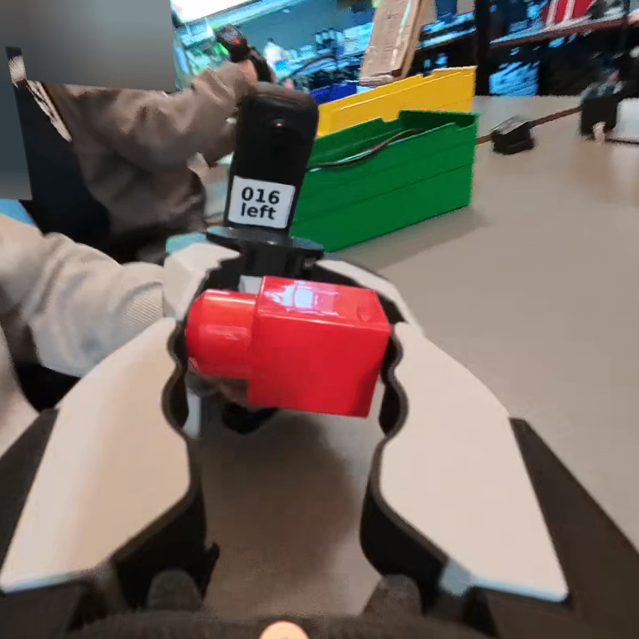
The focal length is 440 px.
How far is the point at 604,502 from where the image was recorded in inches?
8.16

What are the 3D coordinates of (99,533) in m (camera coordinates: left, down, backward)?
(0.034, 0.033, -0.062)

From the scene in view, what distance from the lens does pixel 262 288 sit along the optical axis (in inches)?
5.29

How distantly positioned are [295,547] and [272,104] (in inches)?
9.37

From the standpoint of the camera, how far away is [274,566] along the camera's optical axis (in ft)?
0.70

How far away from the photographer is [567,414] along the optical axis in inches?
10.10

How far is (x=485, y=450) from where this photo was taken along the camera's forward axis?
0.09m

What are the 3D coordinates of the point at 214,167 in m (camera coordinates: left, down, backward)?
(0.310, -0.432, -1.271)

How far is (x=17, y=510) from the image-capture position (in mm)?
65

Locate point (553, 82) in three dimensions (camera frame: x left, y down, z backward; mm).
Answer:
(-1528, -1556, -3168)

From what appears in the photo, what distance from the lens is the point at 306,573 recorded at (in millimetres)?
206

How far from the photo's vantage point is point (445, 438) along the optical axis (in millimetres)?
87

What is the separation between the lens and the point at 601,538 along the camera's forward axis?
7.0 centimetres

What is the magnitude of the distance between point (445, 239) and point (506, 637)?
48.3 cm
